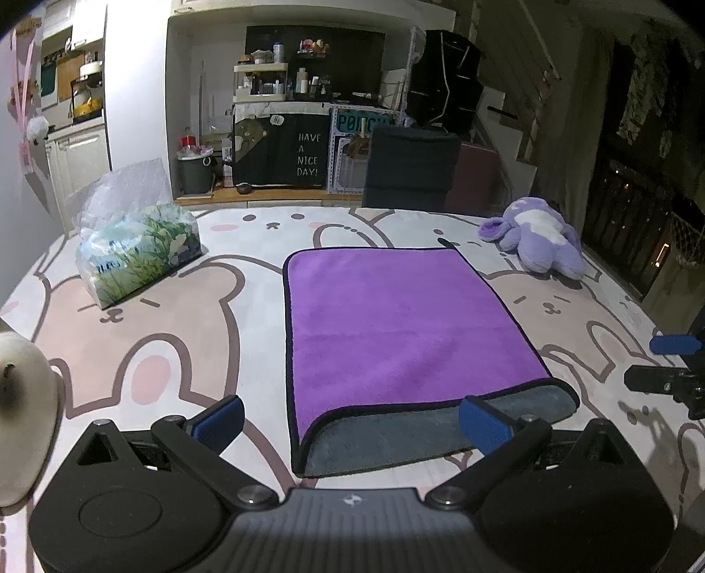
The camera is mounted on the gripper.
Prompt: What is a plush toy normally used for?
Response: It is used for playing with or cuddling.

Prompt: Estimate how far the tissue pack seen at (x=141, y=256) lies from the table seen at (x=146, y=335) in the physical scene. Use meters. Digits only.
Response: 0.108

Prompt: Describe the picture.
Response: A gripper faces a table with a cartoon-animal cover, holding a purple cloth with one edge turned up, a plastic pack and a plush toy, with a kitchen area behind.

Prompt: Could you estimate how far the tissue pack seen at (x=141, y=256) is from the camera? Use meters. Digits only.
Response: 0.349

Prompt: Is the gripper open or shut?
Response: Open

